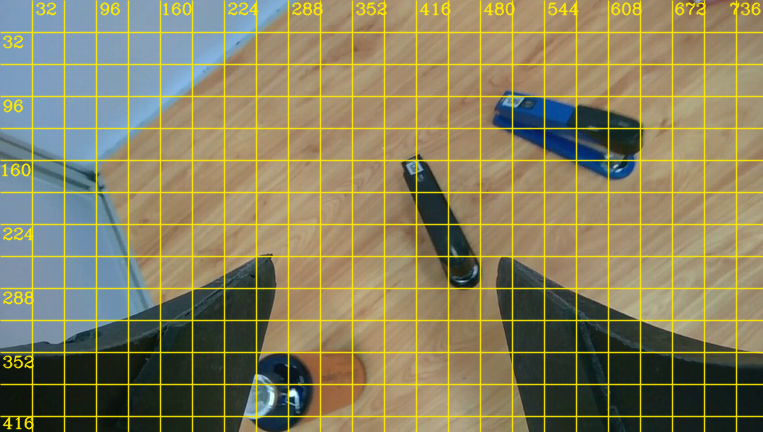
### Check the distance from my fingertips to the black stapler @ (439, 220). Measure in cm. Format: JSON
{"value_cm": 22.5}

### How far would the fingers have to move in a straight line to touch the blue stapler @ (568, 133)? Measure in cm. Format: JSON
{"value_cm": 31.0}

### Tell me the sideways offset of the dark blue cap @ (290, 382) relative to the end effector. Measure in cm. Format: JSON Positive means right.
{"right_cm": -7.0}

